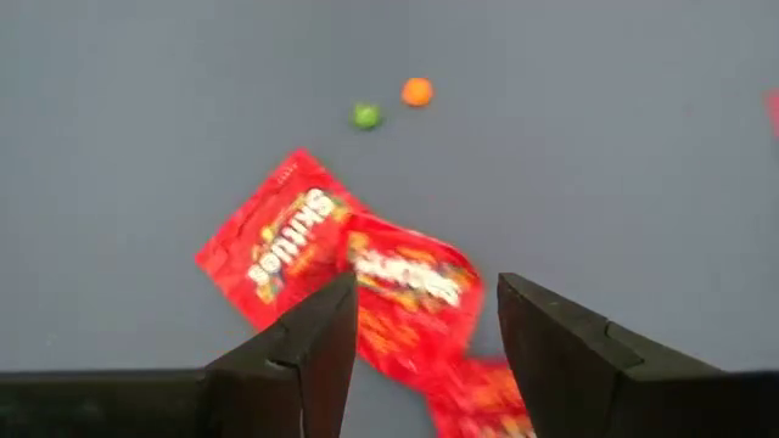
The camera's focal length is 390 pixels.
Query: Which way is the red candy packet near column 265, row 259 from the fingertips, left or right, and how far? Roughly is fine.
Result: Best guess: 8 centimeters left.
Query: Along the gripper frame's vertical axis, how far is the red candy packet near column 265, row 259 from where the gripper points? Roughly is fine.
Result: You'd move 3 centimeters down.
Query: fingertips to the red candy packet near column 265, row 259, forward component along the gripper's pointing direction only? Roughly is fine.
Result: 9 centimeters from the fingertips.
